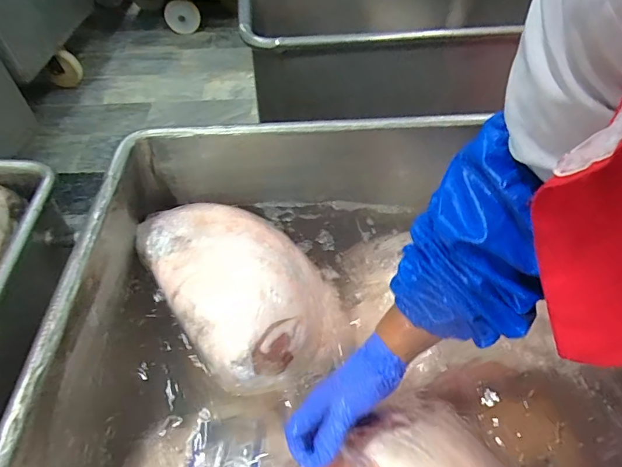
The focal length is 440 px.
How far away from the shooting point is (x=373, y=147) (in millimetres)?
612

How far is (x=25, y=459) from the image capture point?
0.366 meters

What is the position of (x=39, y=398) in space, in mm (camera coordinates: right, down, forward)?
(-240, 146, 388)

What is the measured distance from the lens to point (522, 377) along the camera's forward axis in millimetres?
506

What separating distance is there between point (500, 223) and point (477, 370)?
259mm

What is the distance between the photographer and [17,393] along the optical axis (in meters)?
0.372

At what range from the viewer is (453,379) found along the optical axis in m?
0.518

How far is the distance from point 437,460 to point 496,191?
232 millimetres

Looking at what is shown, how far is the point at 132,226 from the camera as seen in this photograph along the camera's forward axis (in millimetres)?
614

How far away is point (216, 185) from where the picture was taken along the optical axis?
2.238 feet

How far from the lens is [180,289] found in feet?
1.693

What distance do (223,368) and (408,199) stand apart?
387 mm

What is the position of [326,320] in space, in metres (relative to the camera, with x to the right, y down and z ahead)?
(0.019, 0.108, 0.544)

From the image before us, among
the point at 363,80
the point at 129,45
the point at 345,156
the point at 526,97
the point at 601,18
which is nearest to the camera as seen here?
the point at 601,18

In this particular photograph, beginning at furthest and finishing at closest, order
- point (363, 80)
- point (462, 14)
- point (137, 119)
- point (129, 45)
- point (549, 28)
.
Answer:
point (129, 45), point (137, 119), point (462, 14), point (363, 80), point (549, 28)

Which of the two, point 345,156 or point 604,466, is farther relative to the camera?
point 345,156

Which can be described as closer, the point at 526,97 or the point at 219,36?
the point at 526,97

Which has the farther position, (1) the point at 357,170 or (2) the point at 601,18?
(1) the point at 357,170

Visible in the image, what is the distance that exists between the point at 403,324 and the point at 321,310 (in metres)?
0.157

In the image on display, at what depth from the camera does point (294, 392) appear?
52.9cm

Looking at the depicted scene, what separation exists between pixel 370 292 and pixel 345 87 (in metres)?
0.417

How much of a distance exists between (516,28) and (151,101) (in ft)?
5.570

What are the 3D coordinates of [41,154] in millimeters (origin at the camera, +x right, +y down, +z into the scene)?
(-1083, -316, 1759)
